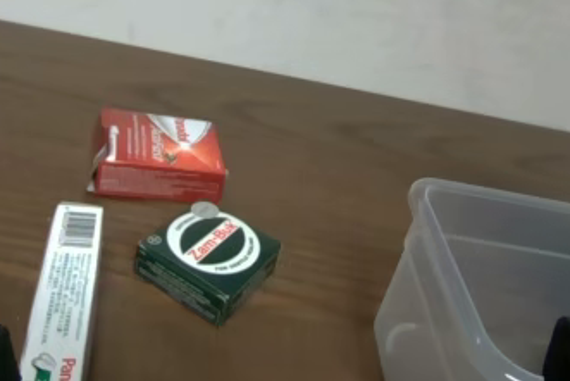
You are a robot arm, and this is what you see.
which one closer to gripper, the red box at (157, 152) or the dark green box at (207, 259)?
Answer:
the dark green box
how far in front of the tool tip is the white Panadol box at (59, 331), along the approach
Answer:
approx. 100 mm
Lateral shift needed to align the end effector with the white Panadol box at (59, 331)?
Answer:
left: 84 mm
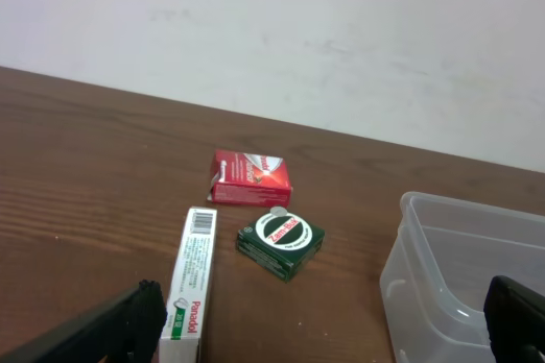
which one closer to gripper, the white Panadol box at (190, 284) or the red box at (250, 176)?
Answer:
the white Panadol box
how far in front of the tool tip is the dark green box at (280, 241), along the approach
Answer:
approx. 189 mm
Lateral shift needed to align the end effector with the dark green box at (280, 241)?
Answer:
left: 34 mm
